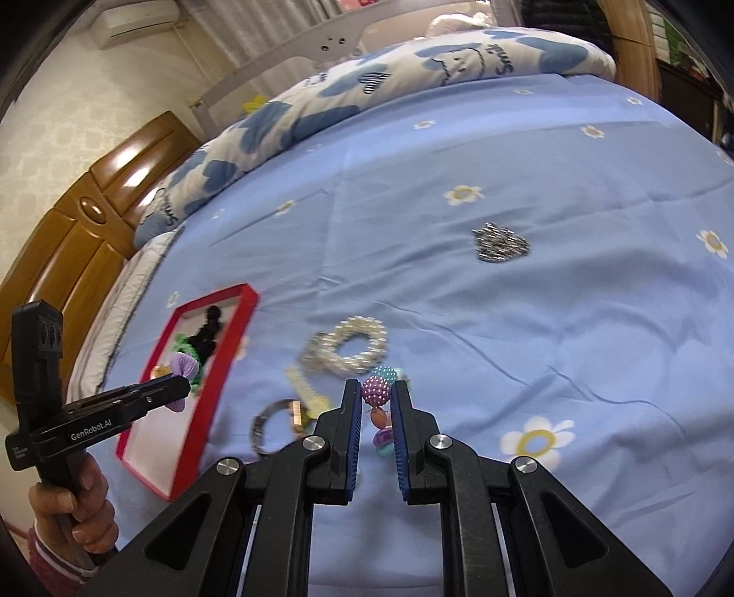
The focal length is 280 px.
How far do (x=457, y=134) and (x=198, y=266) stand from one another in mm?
594

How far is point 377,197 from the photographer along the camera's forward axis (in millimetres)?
380

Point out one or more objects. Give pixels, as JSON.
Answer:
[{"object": "colourful bead bracelet", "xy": [376, 391]}, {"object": "wooden headboard", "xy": [82, 221]}]

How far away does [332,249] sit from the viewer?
35.0 cm

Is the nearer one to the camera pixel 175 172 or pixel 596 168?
pixel 596 168

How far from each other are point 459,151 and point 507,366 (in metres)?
0.362

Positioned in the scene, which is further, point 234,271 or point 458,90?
point 458,90

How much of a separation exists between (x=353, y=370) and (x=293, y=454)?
156 millimetres

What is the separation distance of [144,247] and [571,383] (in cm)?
116.1

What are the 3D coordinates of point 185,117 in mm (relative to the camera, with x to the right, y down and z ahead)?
(-1220, -1280, 1181)

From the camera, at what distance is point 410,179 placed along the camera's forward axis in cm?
37.9

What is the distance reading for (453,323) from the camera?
0.724ft

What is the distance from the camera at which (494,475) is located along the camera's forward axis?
0.065m

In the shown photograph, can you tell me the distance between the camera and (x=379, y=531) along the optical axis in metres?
0.142

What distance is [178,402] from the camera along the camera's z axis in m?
0.186

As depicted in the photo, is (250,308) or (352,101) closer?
(250,308)

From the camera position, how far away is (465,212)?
0.296 metres

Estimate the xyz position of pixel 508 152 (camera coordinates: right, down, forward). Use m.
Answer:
(0.200, -0.242, 0.335)
